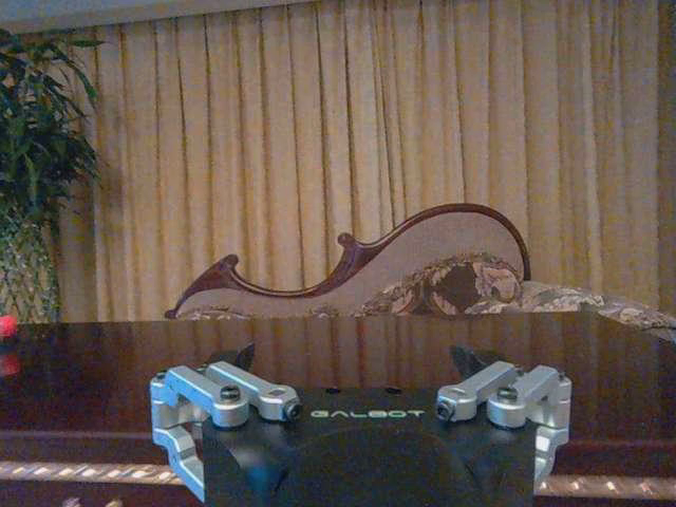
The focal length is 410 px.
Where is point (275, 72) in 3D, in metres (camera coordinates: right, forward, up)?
(-0.345, 2.423, 1.084)

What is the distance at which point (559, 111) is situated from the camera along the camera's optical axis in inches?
89.32

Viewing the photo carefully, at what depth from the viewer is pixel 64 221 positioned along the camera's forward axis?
2.587 metres

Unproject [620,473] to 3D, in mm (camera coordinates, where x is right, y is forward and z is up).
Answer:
(198, 283, -150)

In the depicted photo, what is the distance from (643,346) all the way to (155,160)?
2.612 m

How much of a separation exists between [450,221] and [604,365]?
1437 millimetres

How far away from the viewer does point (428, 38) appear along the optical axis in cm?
234.9

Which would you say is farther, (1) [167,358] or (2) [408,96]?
(2) [408,96]

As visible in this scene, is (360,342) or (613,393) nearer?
(613,393)

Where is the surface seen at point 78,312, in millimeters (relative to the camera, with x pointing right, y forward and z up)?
(-1620, 2602, -356)

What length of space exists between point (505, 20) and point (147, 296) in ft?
8.724

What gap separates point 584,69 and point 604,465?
8.416 feet

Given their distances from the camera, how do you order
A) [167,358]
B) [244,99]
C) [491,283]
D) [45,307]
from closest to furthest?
[167,358]
[491,283]
[45,307]
[244,99]

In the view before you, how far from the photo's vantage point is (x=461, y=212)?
1.839m

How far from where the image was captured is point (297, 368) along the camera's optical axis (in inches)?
18.80

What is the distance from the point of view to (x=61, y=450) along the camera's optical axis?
342 millimetres

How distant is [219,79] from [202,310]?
1480 mm

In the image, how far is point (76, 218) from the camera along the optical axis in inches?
101.84

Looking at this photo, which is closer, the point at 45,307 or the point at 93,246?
the point at 45,307

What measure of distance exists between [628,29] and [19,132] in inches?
119.87

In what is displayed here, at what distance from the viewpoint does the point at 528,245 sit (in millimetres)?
2314

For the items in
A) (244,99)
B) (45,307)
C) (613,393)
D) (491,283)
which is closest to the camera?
(613,393)

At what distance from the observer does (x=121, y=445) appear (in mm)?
334
